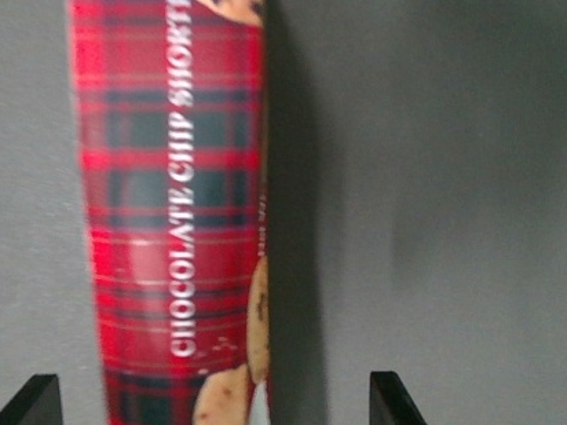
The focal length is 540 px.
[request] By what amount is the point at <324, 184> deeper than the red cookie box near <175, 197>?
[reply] About 9.4 cm.
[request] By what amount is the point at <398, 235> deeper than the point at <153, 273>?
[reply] About 9.7 cm.
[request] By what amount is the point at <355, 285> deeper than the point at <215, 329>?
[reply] About 9.5 cm.
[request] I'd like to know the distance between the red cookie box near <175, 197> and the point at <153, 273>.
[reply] About 1.7 cm.
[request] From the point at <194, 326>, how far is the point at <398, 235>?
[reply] About 11.4 cm.
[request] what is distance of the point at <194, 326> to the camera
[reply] About 11.3 cm.
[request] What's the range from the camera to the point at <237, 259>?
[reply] About 11.4 cm.
